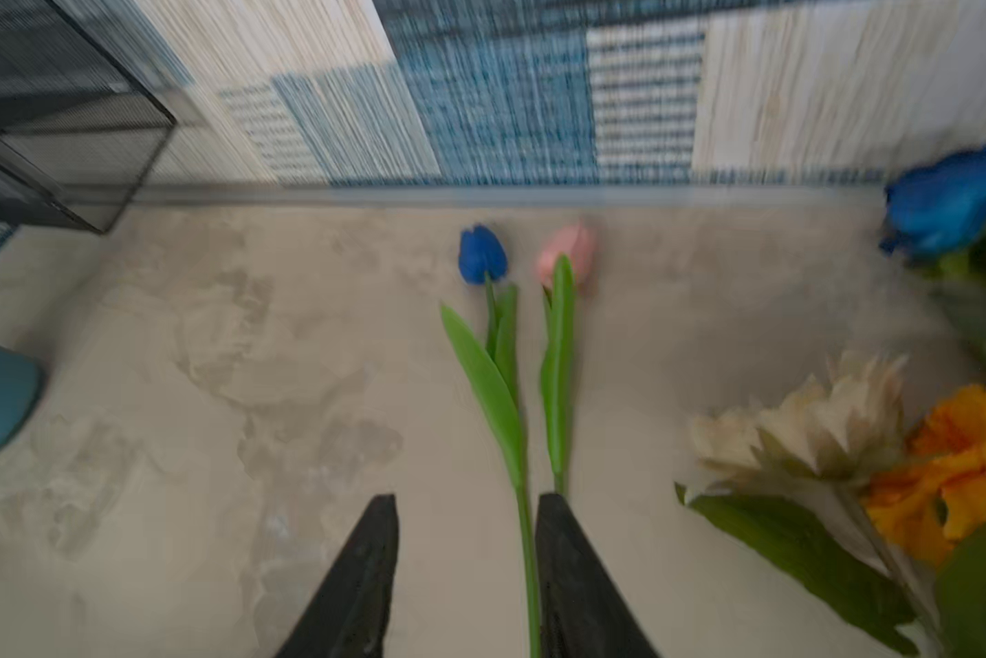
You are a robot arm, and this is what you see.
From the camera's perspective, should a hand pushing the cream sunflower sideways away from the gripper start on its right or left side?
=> Left
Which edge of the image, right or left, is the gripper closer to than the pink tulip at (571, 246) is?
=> Left
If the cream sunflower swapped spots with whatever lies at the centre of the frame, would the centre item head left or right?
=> Right
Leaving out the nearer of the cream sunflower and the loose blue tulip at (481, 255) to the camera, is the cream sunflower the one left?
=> No
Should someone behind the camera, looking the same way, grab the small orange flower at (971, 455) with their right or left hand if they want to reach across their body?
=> Left
